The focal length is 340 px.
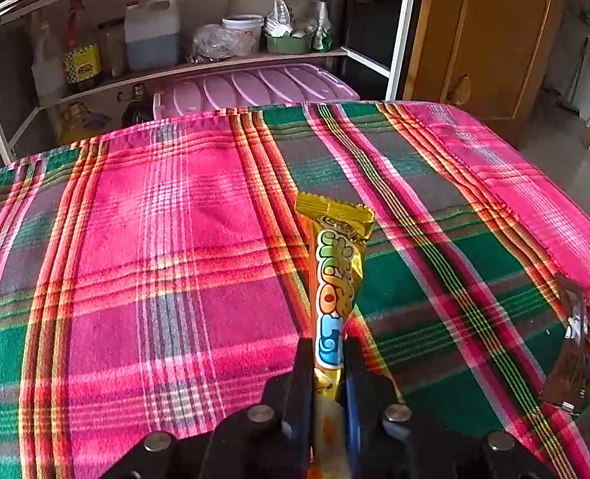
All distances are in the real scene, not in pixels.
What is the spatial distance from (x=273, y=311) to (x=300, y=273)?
26 mm

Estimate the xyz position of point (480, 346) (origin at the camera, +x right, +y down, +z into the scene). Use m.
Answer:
(0.088, 0.051, 0.136)

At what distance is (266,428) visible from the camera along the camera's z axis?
0.07 meters

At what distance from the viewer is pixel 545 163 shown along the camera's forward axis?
4.536ft

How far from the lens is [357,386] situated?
0.277 feet

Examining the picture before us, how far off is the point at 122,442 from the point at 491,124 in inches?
58.49

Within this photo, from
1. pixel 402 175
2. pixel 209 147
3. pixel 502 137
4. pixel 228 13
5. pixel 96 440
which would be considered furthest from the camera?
pixel 502 137

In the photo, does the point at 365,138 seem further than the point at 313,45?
No

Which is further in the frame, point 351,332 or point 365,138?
point 365,138

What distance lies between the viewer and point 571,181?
1.30 m

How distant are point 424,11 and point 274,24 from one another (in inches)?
17.37

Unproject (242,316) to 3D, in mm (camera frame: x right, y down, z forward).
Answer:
(-24, 34, 147)

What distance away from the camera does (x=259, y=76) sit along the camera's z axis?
92.9 cm

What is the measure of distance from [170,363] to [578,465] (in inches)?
7.64

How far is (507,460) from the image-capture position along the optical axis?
0.159 feet

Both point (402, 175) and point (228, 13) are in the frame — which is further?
point (228, 13)

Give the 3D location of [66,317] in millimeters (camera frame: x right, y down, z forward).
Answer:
(-118, 37, 140)

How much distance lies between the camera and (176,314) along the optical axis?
0.15m

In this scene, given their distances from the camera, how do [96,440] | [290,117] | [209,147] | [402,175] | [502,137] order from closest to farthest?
[96,440], [402,175], [209,147], [290,117], [502,137]

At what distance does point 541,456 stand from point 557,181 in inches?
67.21

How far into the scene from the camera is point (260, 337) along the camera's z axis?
14.0 centimetres

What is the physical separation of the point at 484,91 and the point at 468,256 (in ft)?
3.90

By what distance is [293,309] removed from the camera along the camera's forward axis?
5.94 inches
